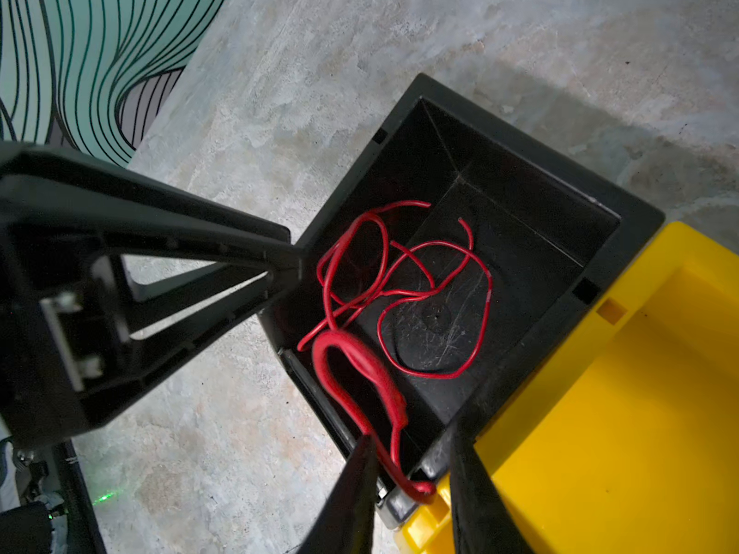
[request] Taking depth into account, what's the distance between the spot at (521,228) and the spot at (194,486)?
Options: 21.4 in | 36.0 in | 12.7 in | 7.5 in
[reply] 12.7 in
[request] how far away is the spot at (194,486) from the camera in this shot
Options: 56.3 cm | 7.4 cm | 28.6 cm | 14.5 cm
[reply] 28.6 cm
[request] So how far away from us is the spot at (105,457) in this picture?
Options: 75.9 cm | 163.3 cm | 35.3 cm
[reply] 35.3 cm
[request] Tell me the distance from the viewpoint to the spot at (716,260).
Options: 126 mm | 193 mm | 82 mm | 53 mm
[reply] 82 mm
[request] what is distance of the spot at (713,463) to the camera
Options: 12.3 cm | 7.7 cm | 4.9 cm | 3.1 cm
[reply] 12.3 cm
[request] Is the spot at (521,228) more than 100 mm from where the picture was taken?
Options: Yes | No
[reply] Yes
